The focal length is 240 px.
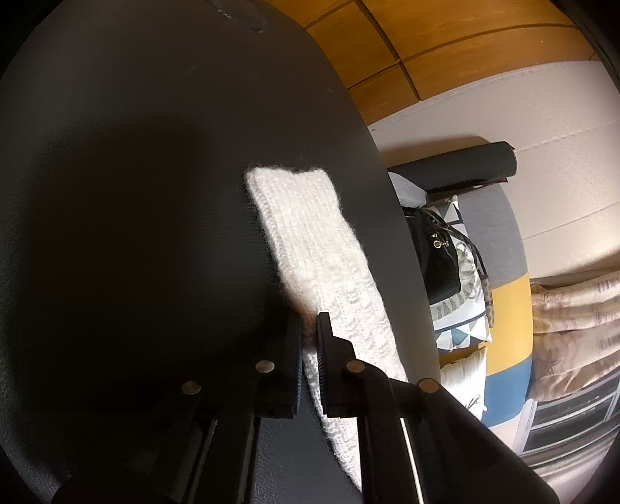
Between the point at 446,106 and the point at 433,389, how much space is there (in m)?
1.259

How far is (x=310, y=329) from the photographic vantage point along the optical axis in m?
0.122

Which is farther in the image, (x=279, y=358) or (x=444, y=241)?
(x=444, y=241)

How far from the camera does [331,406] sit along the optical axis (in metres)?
0.065

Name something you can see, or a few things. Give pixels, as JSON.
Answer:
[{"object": "sweater", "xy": [310, 240]}]

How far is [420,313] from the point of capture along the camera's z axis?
306mm

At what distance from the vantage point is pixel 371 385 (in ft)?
0.216

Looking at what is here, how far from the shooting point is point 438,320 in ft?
2.181

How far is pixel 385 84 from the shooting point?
71.7 centimetres

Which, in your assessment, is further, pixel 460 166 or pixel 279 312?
pixel 460 166

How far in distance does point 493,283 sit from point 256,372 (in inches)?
36.75

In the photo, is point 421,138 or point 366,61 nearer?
point 366,61

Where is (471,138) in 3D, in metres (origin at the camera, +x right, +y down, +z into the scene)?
(0.757, -0.553, 0.797)

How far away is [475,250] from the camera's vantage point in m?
0.660

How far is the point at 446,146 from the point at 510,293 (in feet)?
2.286

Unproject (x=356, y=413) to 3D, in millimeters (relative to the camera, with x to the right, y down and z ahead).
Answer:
(16, 49, 64)

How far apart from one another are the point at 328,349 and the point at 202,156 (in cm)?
11.5

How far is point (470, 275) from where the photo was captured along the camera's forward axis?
63.7cm
